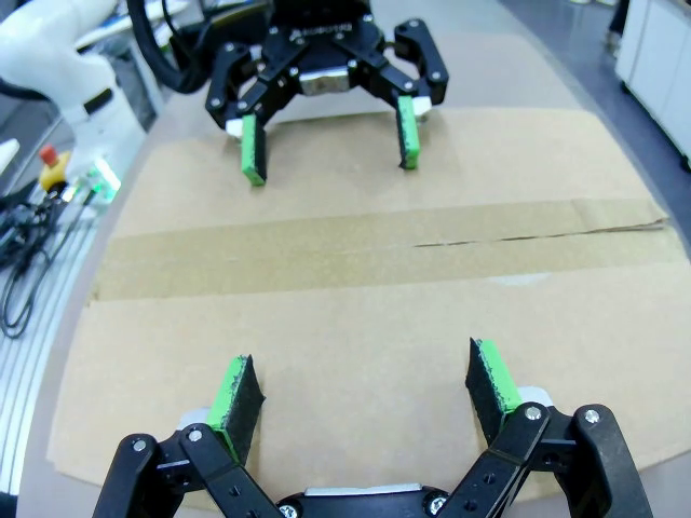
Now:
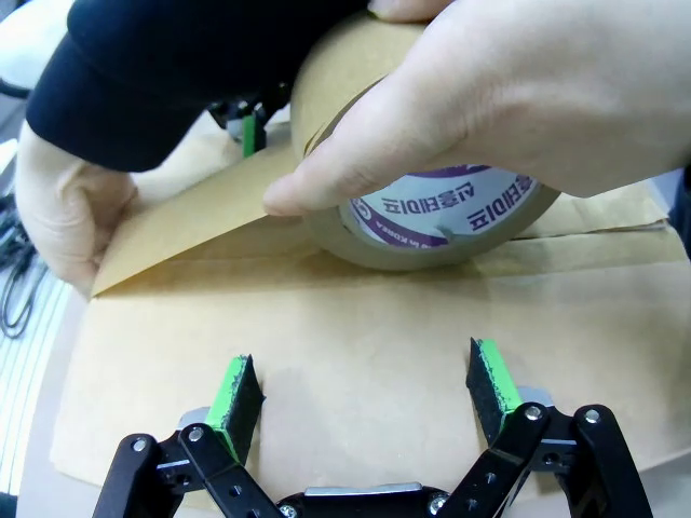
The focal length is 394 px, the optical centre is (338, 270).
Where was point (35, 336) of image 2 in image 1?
[35, 336]
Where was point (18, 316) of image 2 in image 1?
[18, 316]
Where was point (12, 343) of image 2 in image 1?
[12, 343]
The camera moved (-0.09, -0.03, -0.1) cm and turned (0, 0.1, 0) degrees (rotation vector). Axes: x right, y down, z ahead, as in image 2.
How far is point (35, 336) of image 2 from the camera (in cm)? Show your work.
Match in image 1: (35, 336)
Lens distortion: too large to triangulate
Depth by eye: about 48.3 cm
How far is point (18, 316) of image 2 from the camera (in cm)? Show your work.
Match in image 1: (18, 316)
Lens distortion: too large to triangulate
Depth by eye: about 51.4 cm
